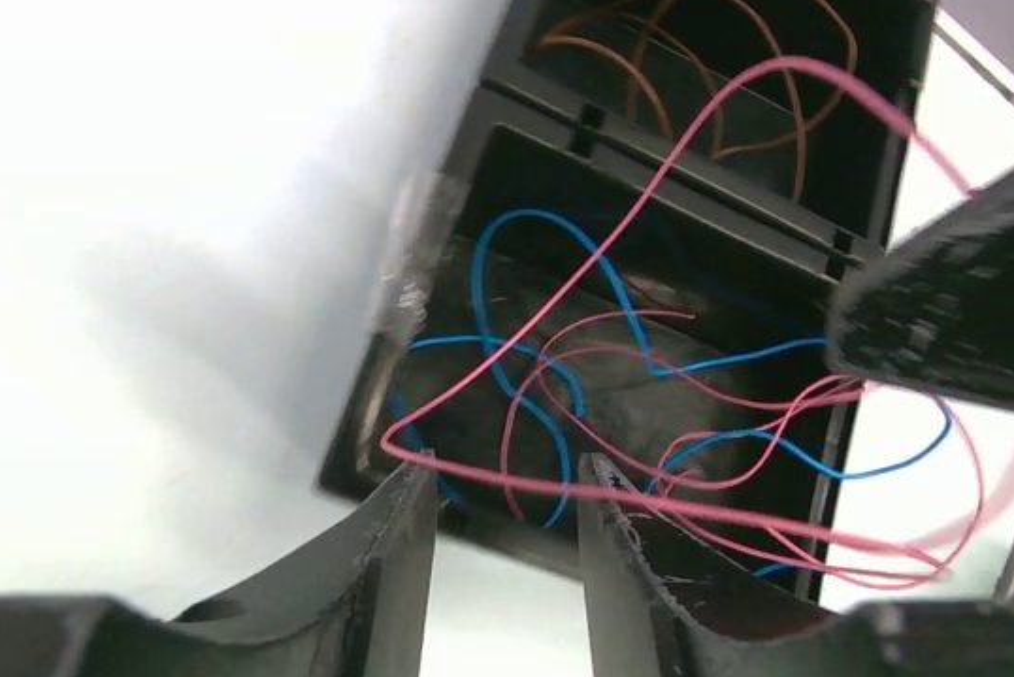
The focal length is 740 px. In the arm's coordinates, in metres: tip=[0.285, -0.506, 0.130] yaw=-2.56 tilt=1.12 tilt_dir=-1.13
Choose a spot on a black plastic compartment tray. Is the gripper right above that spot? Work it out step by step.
Black plastic compartment tray: pixel (709, 255)
Going straight down, the gripper lands at: (464, 485)
Error right in the picture ≈ 0.081 m
Error up in the picture ≈ 0.075 m
Picture right, in the arm's axes = (cos(yaw), sin(yaw)) = (cos(-2.56), sin(-2.56)) = (-0.836, -0.549)
Picture up, in the arm's axes = (-sin(yaw), cos(yaw)) = (0.549, -0.836)
Move = error right · picture right + error up · picture up = 0.081 · (-0.836, -0.549) + 0.075 · (0.549, -0.836) = (-0.027, -0.107) m
New position = tip + move = (0.285, -0.506) + (-0.027, -0.107) = (0.258, -0.613) m
Distance to move = √((-0.027)² + (-0.107)²) = 0.110 m
Lined up (within 0.02 m)? 0.110 ≥ 0.02, so no
